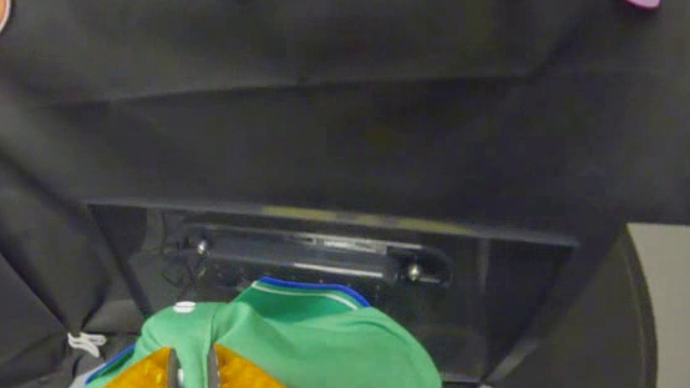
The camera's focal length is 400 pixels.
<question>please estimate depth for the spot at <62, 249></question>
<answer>82.8 cm</answer>
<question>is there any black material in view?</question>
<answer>yes, there is</answer>
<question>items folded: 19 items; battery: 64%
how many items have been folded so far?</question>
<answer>19 items have been folded so far.</answer>
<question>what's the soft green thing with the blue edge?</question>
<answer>a piece of clothing</answer>
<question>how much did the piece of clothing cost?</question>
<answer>i can't tell its price from the photo.</answer>
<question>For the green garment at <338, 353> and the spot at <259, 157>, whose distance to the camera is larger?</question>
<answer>the spot at <259, 157></answer>
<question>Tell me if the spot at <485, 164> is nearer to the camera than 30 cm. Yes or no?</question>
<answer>no</answer>
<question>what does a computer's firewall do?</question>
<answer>filters network traffic</answer>
